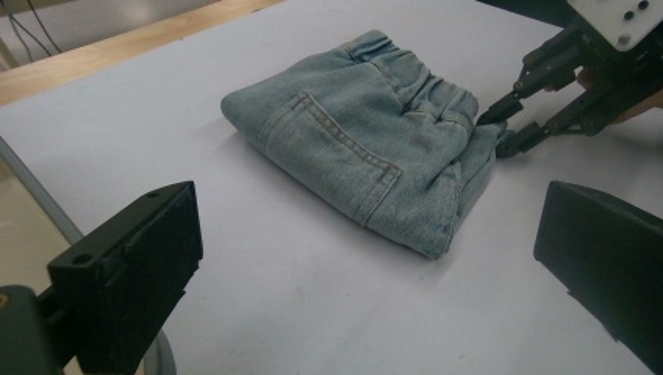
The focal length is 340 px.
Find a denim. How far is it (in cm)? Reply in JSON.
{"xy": [357, 121], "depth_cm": 24.8}
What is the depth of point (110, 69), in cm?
35.0
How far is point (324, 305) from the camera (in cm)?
20.4
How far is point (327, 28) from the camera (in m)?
0.436
